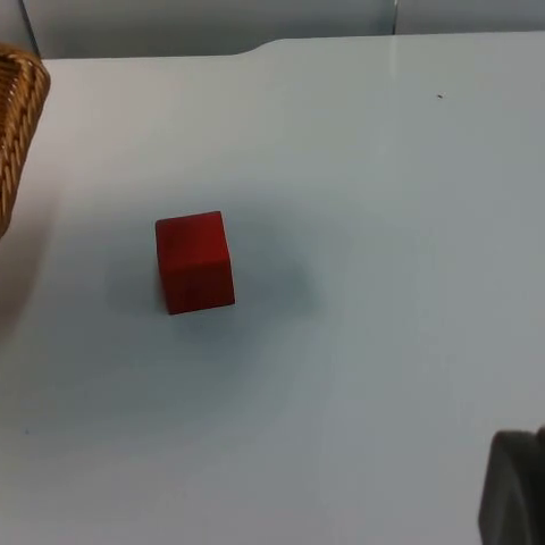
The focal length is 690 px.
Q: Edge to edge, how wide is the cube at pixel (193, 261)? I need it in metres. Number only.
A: 0.048
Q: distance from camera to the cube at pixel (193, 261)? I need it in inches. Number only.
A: 18.2
